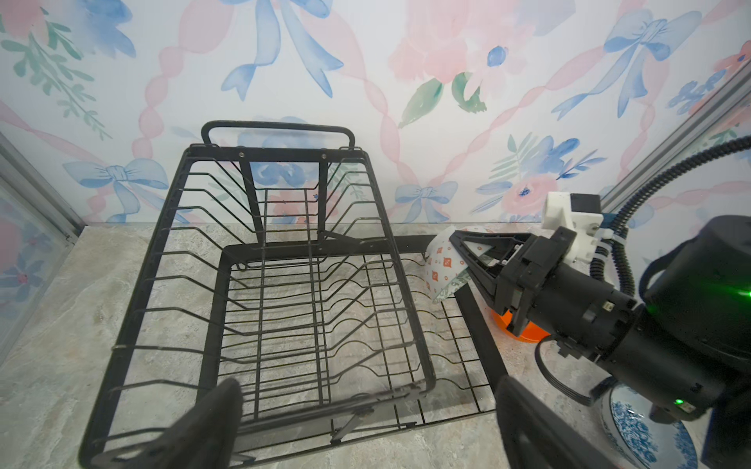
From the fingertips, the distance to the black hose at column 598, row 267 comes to 25 centimetres.
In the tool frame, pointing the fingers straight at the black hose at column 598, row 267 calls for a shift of 21 centimetres to the right and 4 centimetres down.
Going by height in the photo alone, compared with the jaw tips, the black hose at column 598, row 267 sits higher.
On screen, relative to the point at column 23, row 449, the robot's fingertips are higher.
